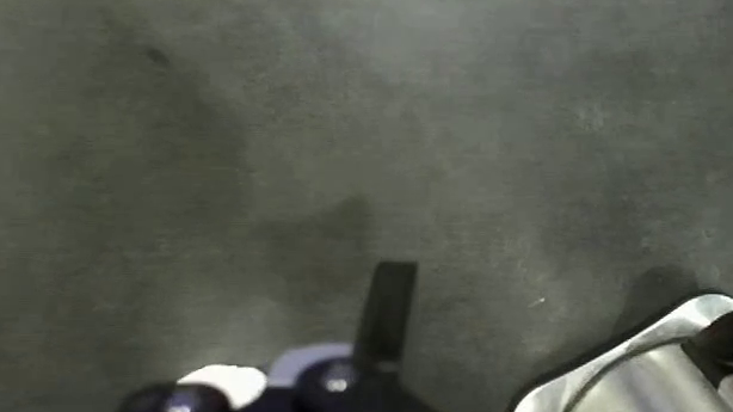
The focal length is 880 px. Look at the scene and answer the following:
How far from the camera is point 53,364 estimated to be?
0.459m

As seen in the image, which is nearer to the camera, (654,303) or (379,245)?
(379,245)

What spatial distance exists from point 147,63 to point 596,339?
28.3cm

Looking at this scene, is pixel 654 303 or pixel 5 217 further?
pixel 654 303

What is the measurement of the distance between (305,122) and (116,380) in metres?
0.162

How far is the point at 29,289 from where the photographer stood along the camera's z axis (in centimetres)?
44.9

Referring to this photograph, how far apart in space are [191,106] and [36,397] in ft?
0.539

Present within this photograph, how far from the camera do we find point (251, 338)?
46.8cm

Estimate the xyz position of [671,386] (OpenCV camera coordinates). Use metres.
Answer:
(0.163, 0.097, 0.451)

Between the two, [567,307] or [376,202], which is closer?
[376,202]

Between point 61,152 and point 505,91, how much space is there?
216mm

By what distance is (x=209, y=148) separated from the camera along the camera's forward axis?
44.2cm

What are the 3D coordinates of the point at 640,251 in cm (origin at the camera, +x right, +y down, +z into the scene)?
(15.7, 2.6, 48.5)

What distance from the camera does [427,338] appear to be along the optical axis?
0.480 m

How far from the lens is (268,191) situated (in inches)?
17.73

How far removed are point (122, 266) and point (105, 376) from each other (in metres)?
0.058

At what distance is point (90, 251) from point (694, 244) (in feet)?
1.063

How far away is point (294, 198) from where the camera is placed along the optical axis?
0.453m

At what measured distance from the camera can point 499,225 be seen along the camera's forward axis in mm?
469

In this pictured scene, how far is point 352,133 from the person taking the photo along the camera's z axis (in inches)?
17.64

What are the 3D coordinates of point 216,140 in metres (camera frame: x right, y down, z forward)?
(-0.071, -0.032, 0.442)
